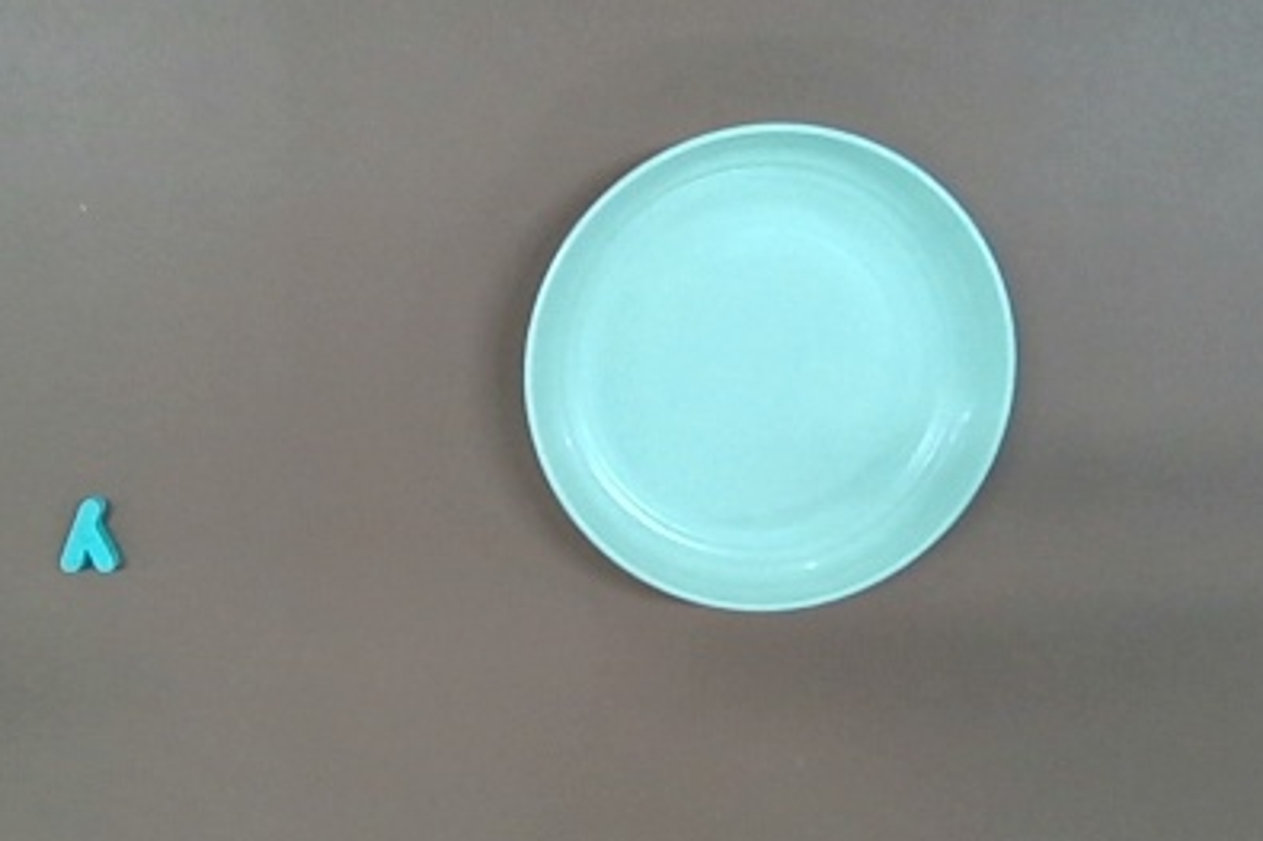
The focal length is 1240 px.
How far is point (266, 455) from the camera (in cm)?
53.4
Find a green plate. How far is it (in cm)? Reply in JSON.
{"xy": [768, 366], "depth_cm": 52.2}
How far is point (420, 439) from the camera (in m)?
0.533
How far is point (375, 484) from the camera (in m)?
0.537
